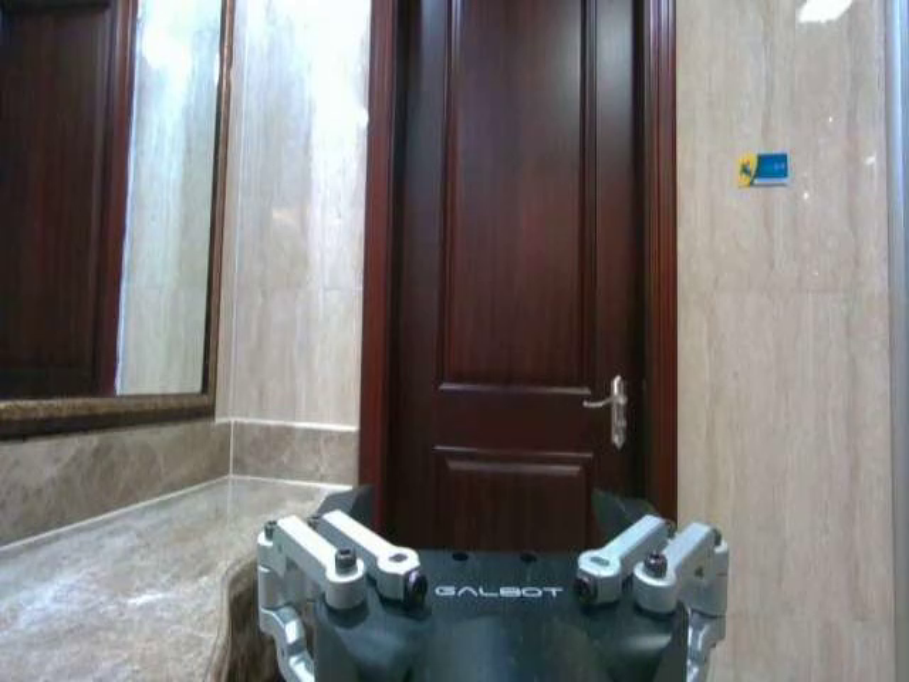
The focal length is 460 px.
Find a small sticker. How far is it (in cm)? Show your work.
Location: (759, 169)
Endpoints: (739, 170), (788, 170)
Size in the image = 788 − 739 = 49 px
Actual size ≈ 12.2 cm
Distance from the camera = focal length × actual size ÷ size in the image = 460 × 12.2 ÷ 49 = 114.5 cm
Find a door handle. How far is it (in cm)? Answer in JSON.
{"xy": [617, 401], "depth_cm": 124.7}
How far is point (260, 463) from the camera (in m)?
1.234
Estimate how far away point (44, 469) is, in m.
0.750
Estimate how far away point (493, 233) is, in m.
1.336
